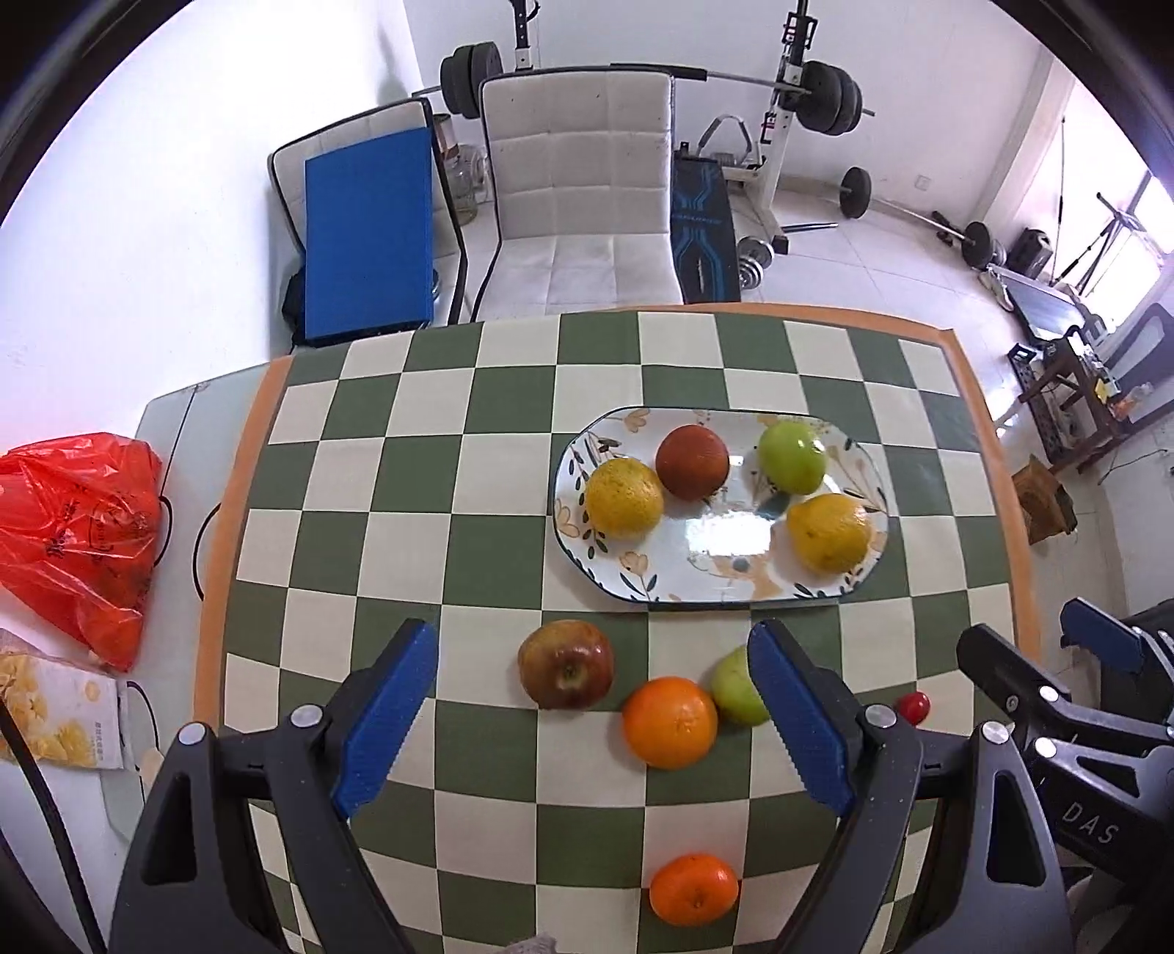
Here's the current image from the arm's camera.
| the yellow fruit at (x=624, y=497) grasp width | 5 cm |
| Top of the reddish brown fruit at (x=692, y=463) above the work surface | 6 cm |
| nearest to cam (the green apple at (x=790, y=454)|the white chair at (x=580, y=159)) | the green apple |
